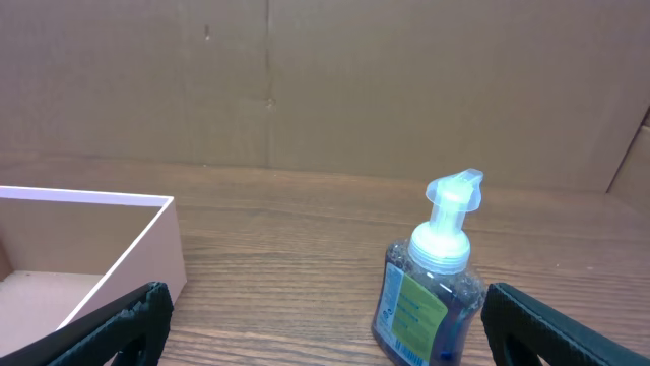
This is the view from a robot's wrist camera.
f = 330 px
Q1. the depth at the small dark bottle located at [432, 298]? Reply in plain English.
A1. The range from the camera to the small dark bottle located at [432, 298] is 232 mm.

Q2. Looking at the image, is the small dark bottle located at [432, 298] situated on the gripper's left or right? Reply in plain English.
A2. Measured against the claw, the small dark bottle located at [432, 298] lies right.

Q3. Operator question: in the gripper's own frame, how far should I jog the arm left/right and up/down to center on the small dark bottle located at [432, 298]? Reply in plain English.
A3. To center the small dark bottle located at [432, 298] on the tool axis, the gripper moves 77 mm to the right and 100 mm down.

